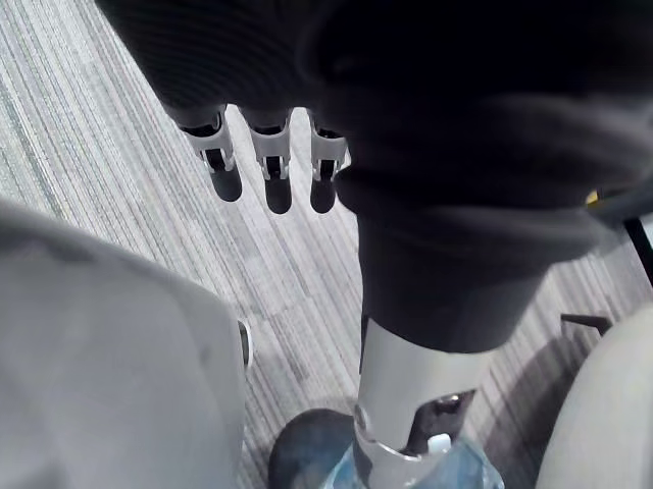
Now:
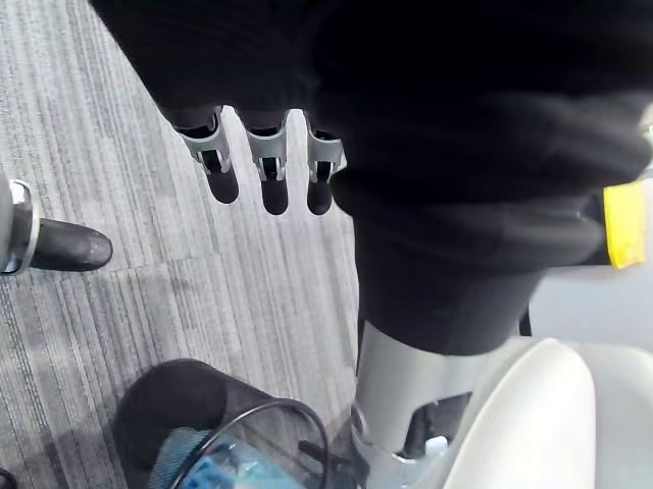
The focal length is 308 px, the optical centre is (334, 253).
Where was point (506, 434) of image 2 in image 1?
out of view
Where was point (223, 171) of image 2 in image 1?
on the gripper
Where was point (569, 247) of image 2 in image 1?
on the gripper
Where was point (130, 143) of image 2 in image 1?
[211, 218]
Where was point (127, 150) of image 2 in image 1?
[210, 225]
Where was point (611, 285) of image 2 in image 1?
out of view
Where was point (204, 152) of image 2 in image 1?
on the gripper
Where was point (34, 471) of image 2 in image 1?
out of view
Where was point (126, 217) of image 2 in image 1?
[224, 287]
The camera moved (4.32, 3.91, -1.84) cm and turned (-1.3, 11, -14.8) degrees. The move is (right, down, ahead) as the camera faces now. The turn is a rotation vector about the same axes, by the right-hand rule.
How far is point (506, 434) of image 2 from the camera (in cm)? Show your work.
Match in image 1: out of view, so can't triangulate
Depth ≈ 46.7 cm
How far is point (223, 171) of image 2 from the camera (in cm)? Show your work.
Match in image 1: it moves with the camera, so can't triangulate
Depth ≈ 15.4 cm
